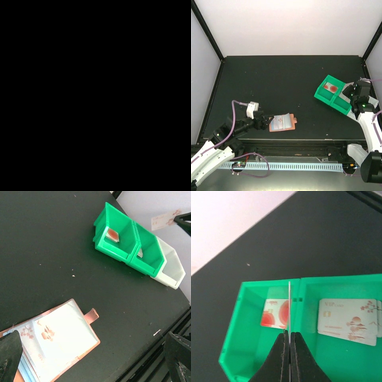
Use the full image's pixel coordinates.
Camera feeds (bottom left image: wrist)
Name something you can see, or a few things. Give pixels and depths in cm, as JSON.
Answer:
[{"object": "white blossom-printed credit card", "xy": [60, 340], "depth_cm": 26.3}]

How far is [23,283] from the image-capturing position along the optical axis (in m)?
0.293

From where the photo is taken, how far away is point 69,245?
42.0 centimetres

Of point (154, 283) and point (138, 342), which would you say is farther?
point (154, 283)

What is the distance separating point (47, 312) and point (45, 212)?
0.305m

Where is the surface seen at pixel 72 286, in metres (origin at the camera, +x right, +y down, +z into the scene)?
(-0.053, 0.001, 0.354)

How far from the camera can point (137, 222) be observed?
82.6cm

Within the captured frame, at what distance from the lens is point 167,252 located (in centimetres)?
65.1

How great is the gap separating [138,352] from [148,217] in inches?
26.46

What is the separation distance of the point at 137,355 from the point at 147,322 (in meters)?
0.112

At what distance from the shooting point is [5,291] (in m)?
0.265

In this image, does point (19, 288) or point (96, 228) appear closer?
point (19, 288)

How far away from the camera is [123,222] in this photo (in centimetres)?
56.1

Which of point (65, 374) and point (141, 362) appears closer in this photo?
point (65, 374)

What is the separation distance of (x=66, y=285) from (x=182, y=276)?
0.448 metres

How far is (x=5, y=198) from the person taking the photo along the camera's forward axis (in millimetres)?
380

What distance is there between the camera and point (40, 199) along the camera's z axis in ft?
1.489

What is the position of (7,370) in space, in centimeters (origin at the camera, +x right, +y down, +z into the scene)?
(-4.7, 4.5, 8.1)
